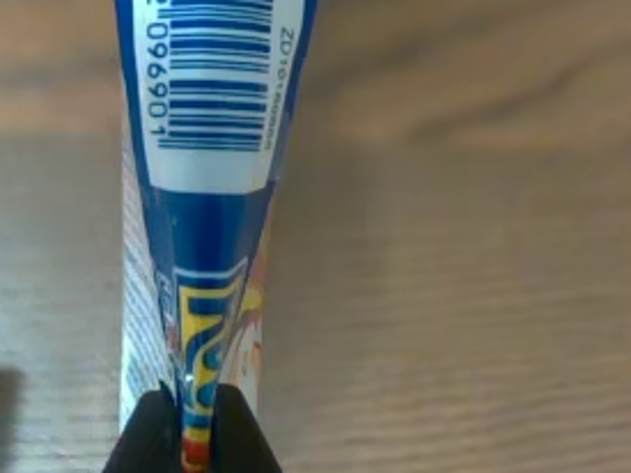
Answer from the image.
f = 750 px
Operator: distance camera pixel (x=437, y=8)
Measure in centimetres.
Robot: The depth is 20.5 cm.
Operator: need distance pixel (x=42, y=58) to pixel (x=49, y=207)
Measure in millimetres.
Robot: Looks like 39 mm.
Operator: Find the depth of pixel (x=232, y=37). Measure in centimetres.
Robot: Around 7.3 cm.
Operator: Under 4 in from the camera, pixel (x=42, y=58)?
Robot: No.
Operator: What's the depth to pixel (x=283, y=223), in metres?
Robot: The depth is 0.204 m.
